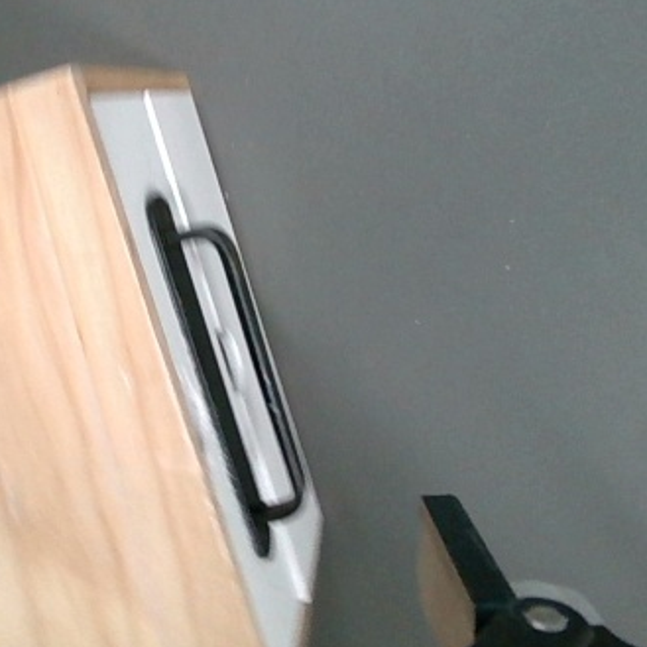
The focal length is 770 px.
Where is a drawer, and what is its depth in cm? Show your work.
Location: (152, 132)
Opposite edges: (139, 93), (302, 621)
Apparent size = √((302 − 139)² + (621 − 93)²) = 553 px
Physical size ≈ 32.2 cm
Distance from the camera = focal length × physical size / apparent size = 770 × 32.2 / 553 = 44.8 cm
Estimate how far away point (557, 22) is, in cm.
48.3
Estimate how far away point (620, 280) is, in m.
0.511
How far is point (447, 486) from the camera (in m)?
0.562
